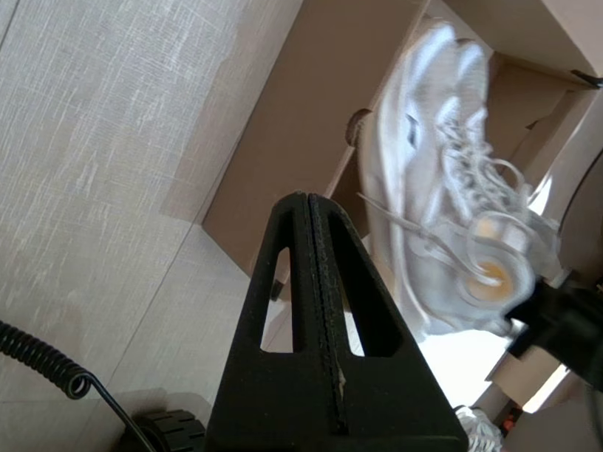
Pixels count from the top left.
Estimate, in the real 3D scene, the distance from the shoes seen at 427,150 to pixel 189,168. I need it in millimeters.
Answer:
Roughly 180 mm.
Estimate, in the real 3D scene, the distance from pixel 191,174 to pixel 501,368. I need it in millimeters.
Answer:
Roughly 998 mm.
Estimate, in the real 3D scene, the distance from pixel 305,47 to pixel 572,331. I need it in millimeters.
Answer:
Roughly 310 mm.
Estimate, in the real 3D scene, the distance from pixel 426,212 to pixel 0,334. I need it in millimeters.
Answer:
Roughly 309 mm.
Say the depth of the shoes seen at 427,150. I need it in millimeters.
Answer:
Estimated at 363 mm.
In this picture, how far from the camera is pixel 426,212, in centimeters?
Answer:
36.4 cm.
